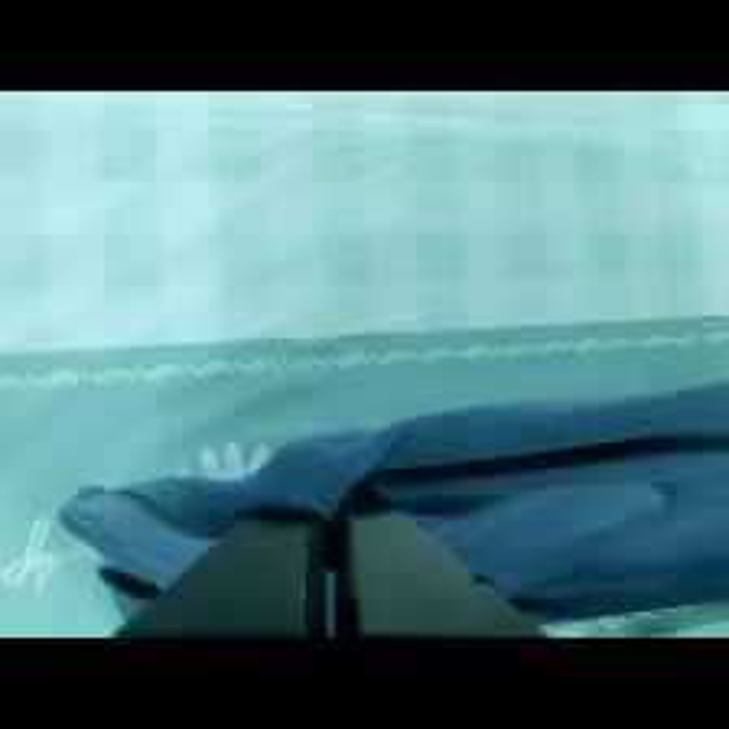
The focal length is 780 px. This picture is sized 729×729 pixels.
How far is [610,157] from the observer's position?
0.667 m

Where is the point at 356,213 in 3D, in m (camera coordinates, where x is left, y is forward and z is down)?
(-0.013, 0.594, -0.125)

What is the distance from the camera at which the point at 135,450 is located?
52.5cm

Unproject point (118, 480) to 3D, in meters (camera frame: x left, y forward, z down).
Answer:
(0.147, 0.521, 0.069)

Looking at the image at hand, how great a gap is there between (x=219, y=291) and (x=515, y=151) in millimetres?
275

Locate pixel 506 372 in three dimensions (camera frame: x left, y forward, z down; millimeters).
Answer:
(-131, 618, -3)

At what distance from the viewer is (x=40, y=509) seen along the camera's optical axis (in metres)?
0.507

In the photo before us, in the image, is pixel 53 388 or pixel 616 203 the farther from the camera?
pixel 616 203

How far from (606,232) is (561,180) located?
0.193ft

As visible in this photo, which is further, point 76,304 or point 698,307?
point 698,307

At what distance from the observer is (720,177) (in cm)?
69.8

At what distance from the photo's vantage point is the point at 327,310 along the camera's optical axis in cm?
57.7

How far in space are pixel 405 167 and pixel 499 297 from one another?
4.99 inches

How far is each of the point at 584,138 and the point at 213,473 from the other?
416 mm

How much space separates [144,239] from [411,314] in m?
0.203

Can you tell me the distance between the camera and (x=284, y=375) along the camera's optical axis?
56.2cm

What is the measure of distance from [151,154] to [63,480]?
234mm

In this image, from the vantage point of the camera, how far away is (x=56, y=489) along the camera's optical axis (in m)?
0.508

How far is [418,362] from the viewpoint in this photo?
0.595m

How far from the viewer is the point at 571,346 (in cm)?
63.8
